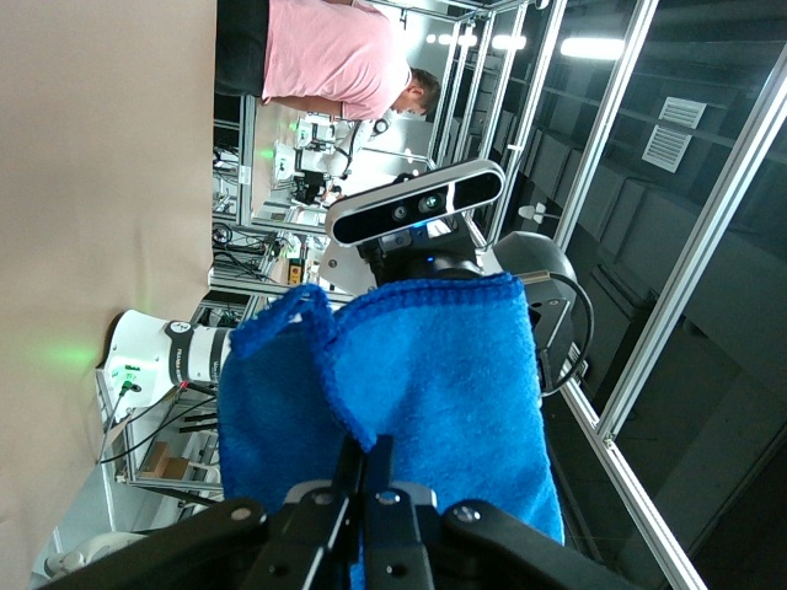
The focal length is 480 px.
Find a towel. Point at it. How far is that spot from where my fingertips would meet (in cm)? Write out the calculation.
Where the fingertips would meet: at (367, 480), depth ≈ 16.4 cm
Towel: at (431, 369), depth ≈ 16.5 cm
Ahead = object depth − fingertip depth = 16.5 − 16.4 = 0.1 cm
Right of the fingertips ≈ 2.2 cm
Down from the fingertips ≈ -3.8 cm
Distance = √(ahead² + right² + down²) = √(0.1² + 2.2² + (-3.8)²) = 4.4 cm
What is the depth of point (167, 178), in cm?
111.0
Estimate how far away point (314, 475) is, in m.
0.157
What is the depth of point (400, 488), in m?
0.125
